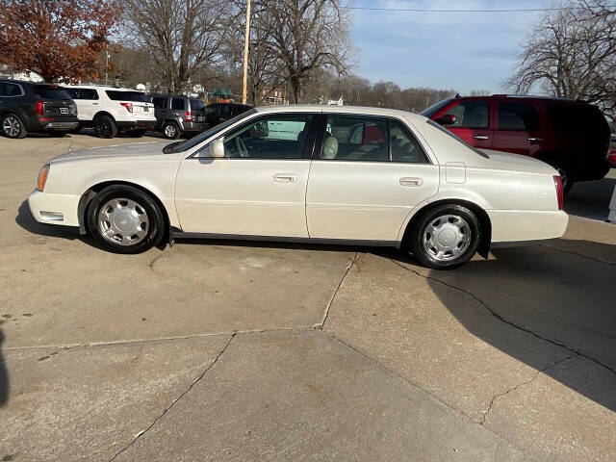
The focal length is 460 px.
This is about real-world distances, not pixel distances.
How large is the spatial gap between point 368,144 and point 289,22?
2640 cm

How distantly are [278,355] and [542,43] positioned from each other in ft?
113

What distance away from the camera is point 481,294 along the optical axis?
410 cm

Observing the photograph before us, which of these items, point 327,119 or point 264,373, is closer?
point 264,373

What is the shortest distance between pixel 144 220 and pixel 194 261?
0.62 meters

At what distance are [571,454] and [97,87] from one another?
16.8 metres

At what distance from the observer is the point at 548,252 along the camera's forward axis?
548cm

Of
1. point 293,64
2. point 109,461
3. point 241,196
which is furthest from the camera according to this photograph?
point 293,64

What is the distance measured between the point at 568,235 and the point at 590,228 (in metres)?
0.78

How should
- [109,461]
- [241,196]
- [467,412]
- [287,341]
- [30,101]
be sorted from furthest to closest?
[30,101] → [241,196] → [287,341] → [467,412] → [109,461]

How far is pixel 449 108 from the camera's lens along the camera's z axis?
789cm

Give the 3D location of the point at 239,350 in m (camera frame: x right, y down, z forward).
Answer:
(-0.45, 0.78, 2.96)

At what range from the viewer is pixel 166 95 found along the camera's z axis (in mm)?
18281

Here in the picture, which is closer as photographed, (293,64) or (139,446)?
(139,446)

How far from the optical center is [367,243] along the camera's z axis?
14.7ft

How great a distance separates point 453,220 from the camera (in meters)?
4.44

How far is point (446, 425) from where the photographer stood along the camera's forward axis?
94.0 inches

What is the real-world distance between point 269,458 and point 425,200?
2871mm

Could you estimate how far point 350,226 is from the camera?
14.3 ft

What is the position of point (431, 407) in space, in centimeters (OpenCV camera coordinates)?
(68, 98, 253)

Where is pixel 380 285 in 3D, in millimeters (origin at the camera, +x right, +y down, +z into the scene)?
(659, 493, 4152)

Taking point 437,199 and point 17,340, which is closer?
point 17,340

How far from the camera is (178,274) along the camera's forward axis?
4102 mm
